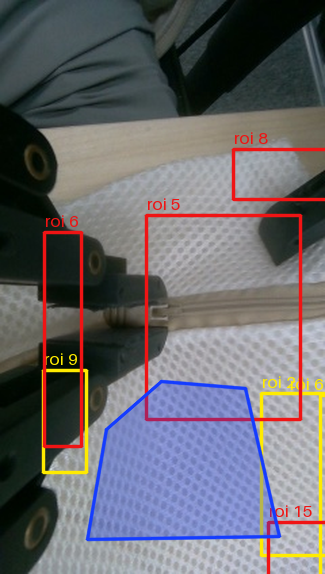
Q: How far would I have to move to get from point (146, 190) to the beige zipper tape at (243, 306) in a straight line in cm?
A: 7.1
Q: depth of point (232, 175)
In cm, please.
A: 14.5
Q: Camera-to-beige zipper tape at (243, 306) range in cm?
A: 10.6
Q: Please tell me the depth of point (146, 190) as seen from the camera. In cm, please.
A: 13.8
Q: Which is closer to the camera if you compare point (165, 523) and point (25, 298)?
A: point (25, 298)
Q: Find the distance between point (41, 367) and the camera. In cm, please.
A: 7.2
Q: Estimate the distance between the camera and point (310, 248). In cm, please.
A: 12.0
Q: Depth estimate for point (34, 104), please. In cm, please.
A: 18.5
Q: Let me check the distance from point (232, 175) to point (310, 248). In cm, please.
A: 5.4
